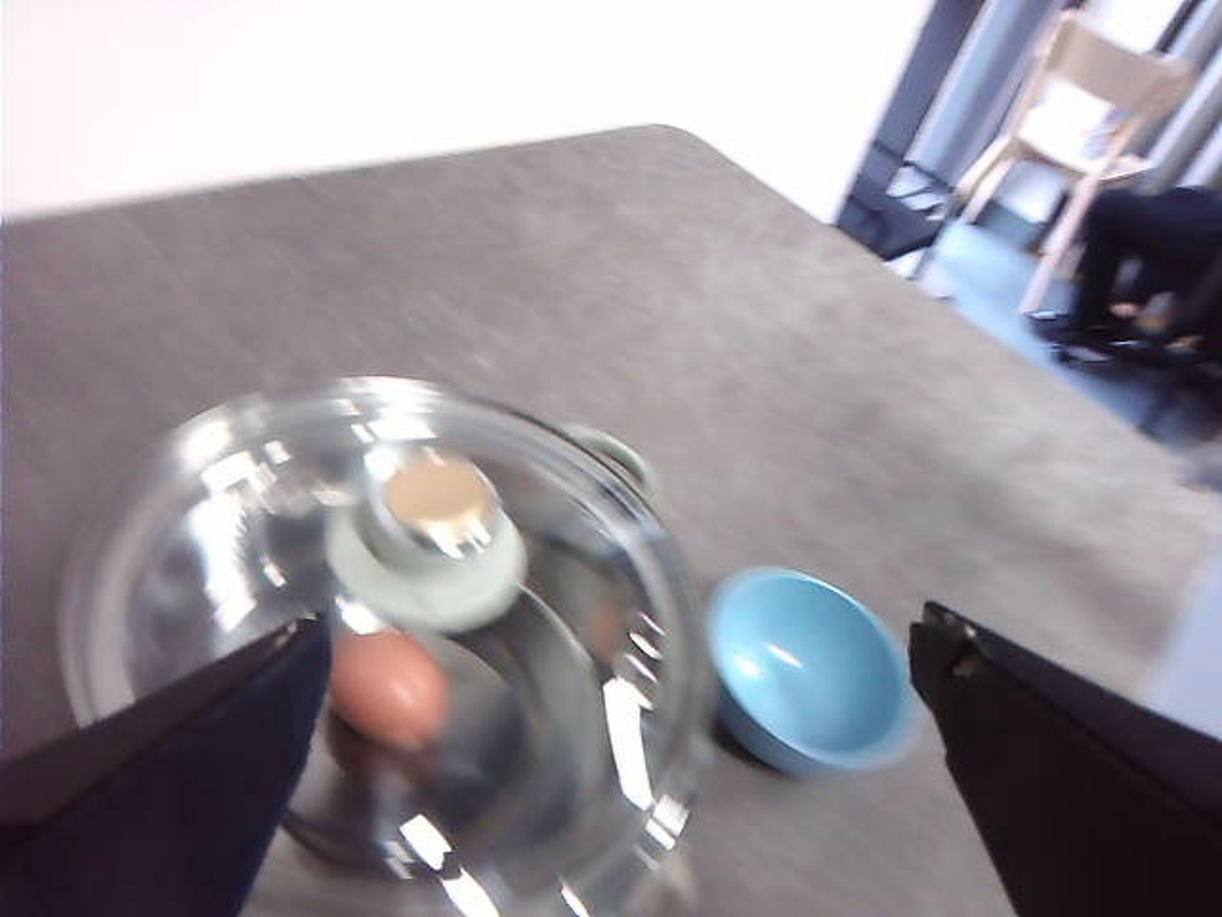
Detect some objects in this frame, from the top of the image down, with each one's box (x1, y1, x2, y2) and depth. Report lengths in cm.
1. metal pot: [59, 378, 710, 917], 45.1 cm
2. blue bowl: [708, 567, 916, 774], 51.9 cm

